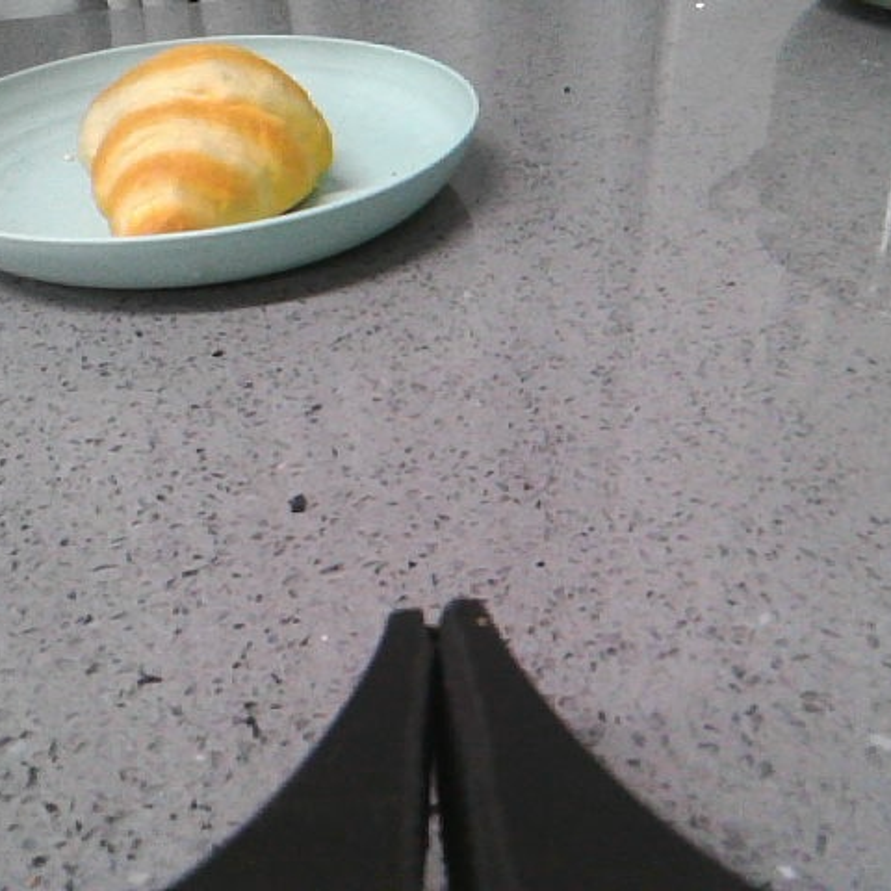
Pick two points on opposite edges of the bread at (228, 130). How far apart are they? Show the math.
True span ≈ 8.2 cm
Edge pixels: (78, 156), (324, 115)
Span in pixels = √((324 − 78)² + (156 − 115)²) = 249 px
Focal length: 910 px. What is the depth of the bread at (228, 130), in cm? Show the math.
Depth = focal length × true span ÷ span in pixels = 910 × 8.2 ÷ 249 = 30.0 cm
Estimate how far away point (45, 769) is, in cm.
15.0
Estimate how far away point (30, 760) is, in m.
0.15
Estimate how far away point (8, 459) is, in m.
0.22
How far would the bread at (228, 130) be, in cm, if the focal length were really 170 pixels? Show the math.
Depth = focal length × true span ÷ span in pixels = 170 × 8.2 ÷ 249 = 5.6 cm
